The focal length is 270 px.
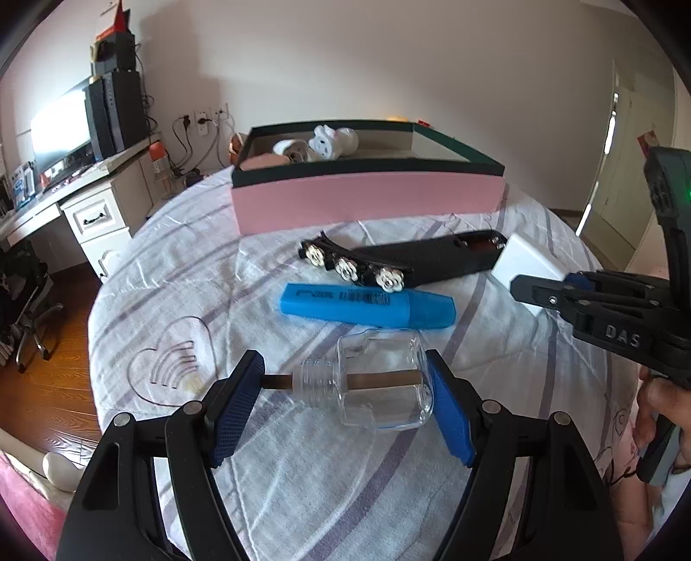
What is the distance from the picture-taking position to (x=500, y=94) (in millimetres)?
1142

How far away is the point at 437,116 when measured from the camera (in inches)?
48.24

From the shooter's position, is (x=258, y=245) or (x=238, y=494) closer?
(x=238, y=494)

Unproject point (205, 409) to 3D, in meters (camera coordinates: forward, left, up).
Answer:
(0.069, 0.042, -0.039)

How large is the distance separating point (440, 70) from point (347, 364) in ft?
5.319

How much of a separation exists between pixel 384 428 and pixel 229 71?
1.405 metres

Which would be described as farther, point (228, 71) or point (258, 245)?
point (228, 71)

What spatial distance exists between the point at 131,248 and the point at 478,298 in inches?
12.38

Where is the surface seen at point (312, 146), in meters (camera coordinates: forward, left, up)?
(0.358, 0.040, 0.204)

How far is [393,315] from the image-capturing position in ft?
0.467

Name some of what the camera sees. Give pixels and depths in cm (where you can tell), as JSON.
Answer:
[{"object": "clear glass bottle", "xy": [379, 380]}, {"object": "striped bedsheet", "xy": [302, 474], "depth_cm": 8.8}, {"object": "blue highlighter", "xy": [367, 307], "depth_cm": 14.5}]

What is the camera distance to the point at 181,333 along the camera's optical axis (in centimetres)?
14.0

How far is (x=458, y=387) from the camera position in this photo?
8.2 cm

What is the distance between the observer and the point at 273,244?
0.209m

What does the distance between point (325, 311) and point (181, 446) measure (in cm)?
10.5

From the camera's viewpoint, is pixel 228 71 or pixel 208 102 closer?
pixel 228 71

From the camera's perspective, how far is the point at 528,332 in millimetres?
141

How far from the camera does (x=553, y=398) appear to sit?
0.341 ft
